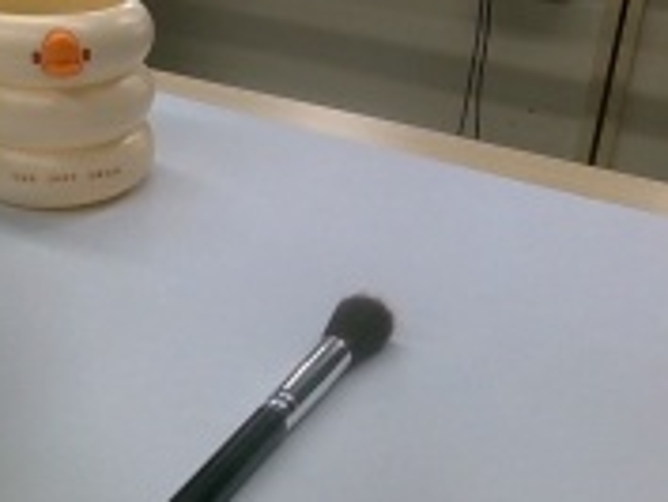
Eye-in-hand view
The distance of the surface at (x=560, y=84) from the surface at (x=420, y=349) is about 130.8 centimetres.
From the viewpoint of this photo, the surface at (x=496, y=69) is 155.9 centimetres away.
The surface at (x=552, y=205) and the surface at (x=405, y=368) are 17.7 centimetres apart.
